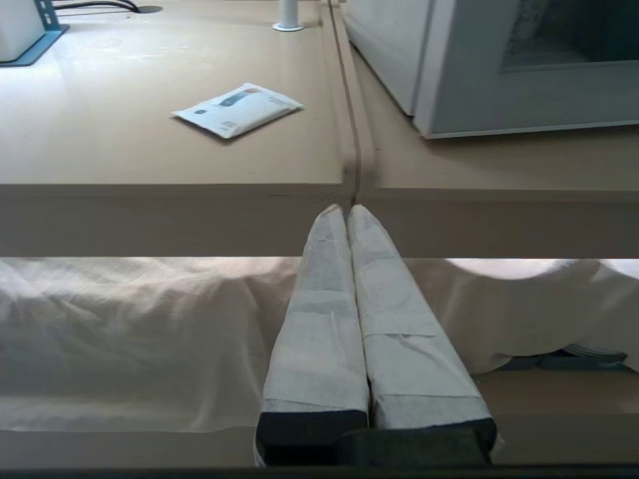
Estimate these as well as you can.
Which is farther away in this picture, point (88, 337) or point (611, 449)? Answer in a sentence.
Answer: Comparing how far point (88, 337) and point (611, 449) are from the camera, the farther is point (611, 449).
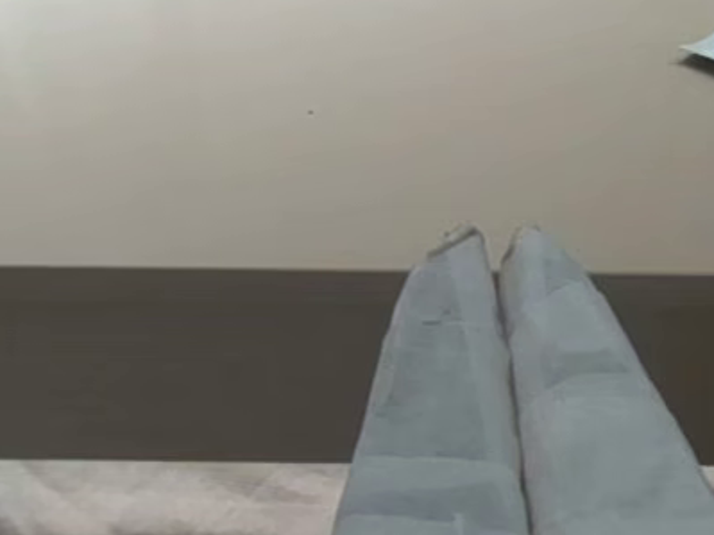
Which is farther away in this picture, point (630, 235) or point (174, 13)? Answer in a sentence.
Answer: Comparing how far point (630, 235) and point (174, 13) are from the camera, the farther is point (174, 13).
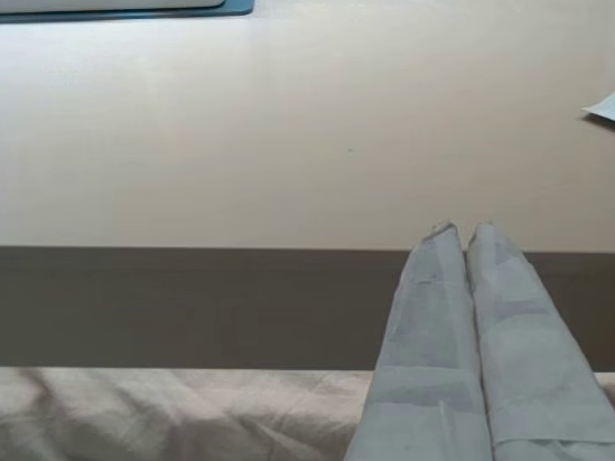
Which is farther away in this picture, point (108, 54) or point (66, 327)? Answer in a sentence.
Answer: Comparing how far point (108, 54) and point (66, 327) are from the camera, the farther is point (108, 54).
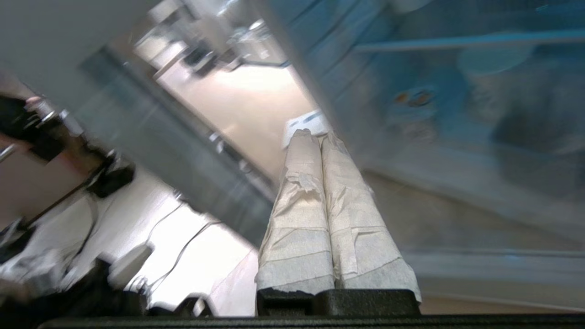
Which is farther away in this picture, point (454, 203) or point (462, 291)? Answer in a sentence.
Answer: Comparing how far point (454, 203) and point (462, 291) are from the camera, the farther is point (454, 203).
